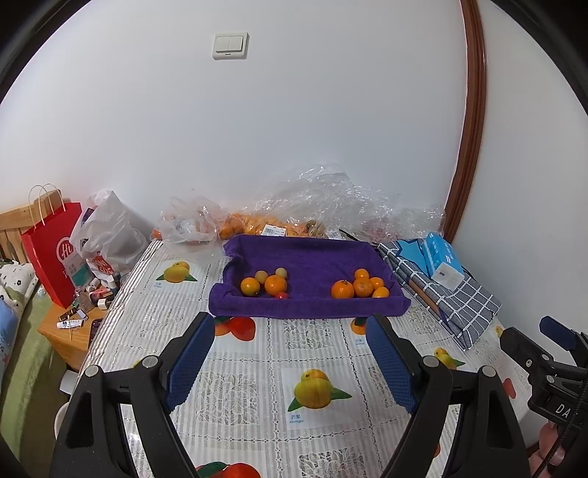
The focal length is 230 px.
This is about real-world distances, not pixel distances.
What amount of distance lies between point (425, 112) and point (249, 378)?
821 millimetres

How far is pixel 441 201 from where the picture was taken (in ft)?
2.24

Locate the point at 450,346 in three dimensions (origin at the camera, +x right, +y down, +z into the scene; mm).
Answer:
(311, 178, 333)

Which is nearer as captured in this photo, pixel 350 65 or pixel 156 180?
pixel 350 65

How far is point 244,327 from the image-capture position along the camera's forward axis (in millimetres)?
346

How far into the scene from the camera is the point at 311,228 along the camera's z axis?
59.7 centimetres

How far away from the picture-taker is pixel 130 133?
470mm

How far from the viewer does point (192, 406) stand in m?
0.22

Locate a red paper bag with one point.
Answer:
[55,253]

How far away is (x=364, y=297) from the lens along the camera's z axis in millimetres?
419

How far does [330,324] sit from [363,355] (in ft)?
0.26

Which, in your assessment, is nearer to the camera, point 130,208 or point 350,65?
point 350,65

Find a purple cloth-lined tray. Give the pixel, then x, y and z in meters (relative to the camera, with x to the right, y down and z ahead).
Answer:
(312,257), at (0.052, 0.006, 0.530)

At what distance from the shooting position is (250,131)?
531mm

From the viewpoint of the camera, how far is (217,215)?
0.53 meters

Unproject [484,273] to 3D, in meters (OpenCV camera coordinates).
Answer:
(0.665, 0.061, 0.560)

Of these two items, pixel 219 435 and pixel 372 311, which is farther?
pixel 372 311

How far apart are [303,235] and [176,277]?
0.32m

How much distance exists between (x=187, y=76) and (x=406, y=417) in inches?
33.49
